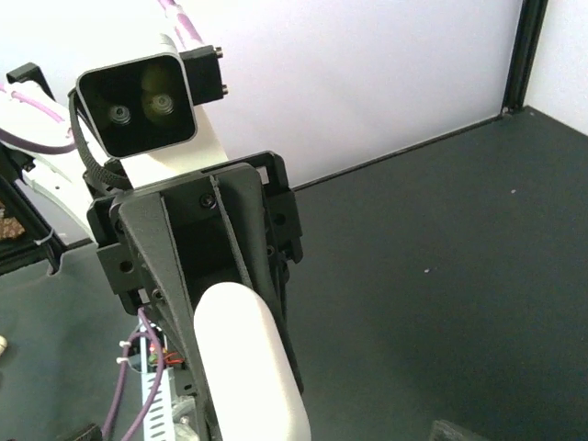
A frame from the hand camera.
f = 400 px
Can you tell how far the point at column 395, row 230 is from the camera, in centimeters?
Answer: 66.9 cm
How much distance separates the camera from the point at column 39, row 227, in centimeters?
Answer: 70.6 cm
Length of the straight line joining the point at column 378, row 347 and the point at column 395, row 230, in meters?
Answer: 0.215 m
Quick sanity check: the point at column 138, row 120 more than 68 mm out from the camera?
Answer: Yes
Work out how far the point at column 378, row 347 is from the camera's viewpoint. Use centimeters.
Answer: 52.4 cm
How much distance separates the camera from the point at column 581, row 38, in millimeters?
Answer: 733 mm
